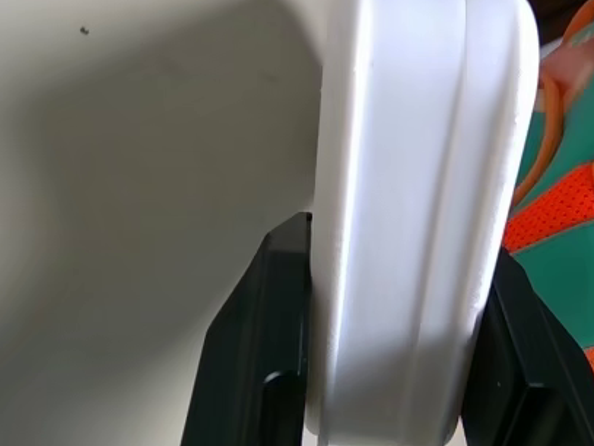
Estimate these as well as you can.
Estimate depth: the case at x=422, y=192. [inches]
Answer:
3 in.
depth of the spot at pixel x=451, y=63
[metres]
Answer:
Somewhere near 0.08 m.
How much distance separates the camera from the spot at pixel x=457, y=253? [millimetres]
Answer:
It's roughly 88 mm from the lens.
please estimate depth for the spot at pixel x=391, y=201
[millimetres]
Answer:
Depth: 85 mm.
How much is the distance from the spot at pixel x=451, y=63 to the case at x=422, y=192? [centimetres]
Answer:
2 cm or so.
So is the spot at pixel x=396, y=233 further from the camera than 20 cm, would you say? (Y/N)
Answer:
N
